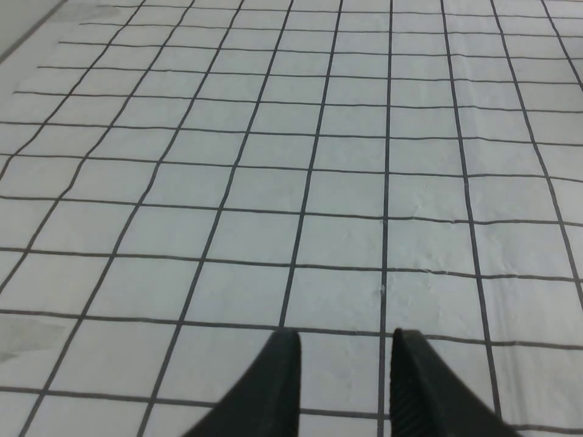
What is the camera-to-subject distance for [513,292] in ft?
0.86

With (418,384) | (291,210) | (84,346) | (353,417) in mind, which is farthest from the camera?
(291,210)

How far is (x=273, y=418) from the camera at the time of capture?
80 millimetres

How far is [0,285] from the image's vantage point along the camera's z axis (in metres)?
0.28

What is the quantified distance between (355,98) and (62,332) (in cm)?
25.5

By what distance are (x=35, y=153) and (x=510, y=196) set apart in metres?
0.30

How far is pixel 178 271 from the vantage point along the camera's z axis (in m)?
0.28

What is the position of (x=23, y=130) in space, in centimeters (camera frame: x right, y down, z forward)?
(-18.2, -6.0, 39.0)

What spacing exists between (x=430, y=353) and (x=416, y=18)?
471 millimetres

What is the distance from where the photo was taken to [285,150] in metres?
0.36

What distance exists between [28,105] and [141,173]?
0.13m

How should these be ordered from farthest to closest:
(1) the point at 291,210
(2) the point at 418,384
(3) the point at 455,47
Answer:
1. (3) the point at 455,47
2. (1) the point at 291,210
3. (2) the point at 418,384

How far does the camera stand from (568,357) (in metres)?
0.23

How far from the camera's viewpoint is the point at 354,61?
1.478ft

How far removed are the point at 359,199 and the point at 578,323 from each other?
13.3 centimetres

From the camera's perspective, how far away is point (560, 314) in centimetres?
25.2

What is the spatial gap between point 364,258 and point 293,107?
0.525ft

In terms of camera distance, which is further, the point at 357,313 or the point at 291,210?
the point at 291,210

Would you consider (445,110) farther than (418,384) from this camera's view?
Yes

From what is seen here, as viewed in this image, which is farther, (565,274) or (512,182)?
(512,182)

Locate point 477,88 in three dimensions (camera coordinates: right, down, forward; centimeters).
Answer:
(14.1, -9.9, 41.1)

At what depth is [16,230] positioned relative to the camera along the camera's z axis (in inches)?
12.37

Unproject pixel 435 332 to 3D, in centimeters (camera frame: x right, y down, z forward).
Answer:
(6.6, 5.2, 24.8)
